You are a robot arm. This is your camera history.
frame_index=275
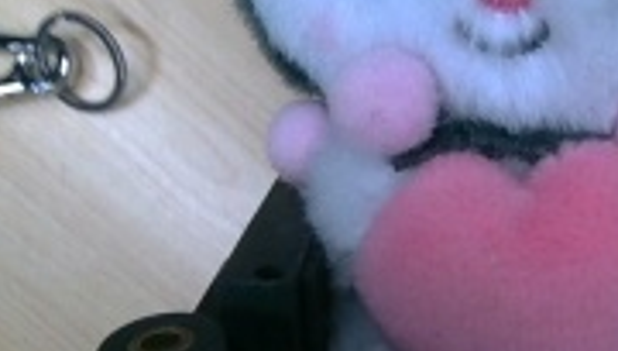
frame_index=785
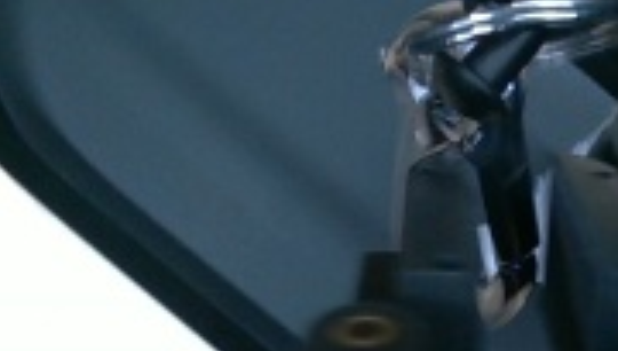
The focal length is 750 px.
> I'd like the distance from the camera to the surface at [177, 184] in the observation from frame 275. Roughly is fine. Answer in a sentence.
As far as I can tell, the surface at [177, 184] in the observation from frame 275 is 23 centimeters from the camera.
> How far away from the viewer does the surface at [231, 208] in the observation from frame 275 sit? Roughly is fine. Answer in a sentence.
The camera sees the surface at [231, 208] in the observation from frame 275 at a depth of 23 centimeters.
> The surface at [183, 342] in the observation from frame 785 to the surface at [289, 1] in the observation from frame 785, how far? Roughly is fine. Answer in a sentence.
As the crow flies, the surface at [183, 342] in the observation from frame 785 to the surface at [289, 1] in the observation from frame 785 is 12 centimeters.
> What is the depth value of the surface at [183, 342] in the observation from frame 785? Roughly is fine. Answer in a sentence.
The camera is separated from the surface at [183, 342] in the observation from frame 785 by 27 centimeters.
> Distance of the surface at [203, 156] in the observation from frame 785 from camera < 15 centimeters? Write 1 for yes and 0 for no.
0
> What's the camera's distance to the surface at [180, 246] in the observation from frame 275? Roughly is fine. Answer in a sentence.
Seen from the camera, the surface at [180, 246] in the observation from frame 275 lies at a depth of 23 centimeters.
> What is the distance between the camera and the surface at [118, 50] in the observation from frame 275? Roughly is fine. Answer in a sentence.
Looking through the camera, the surface at [118, 50] in the observation from frame 275 is about 23 centimeters away.
